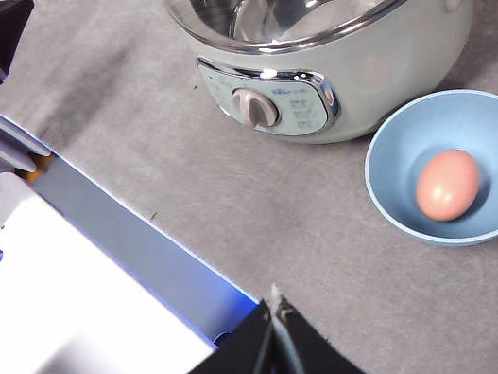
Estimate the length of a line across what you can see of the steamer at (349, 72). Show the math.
Real span ~ 20.4 cm
Endpoints: (199, 72), (448, 72)
Span in pixels = 448 - 199 = 249 px
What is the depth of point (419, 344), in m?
0.317
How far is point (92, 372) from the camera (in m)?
0.397
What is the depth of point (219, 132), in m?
0.452
